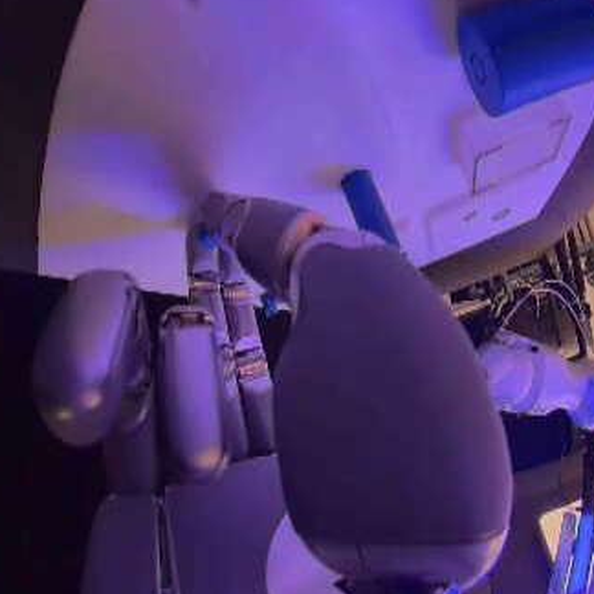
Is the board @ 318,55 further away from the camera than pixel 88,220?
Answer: nope
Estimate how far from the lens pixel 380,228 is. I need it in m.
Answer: Depth: 0.110 metres.
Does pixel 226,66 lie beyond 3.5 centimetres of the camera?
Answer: yep
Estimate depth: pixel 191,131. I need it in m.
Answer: Somewhere near 0.086 metres.
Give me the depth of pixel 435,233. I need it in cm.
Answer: The depth is 22.3 centimetres.
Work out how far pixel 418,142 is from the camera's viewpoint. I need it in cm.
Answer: Its depth is about 11.8 centimetres.
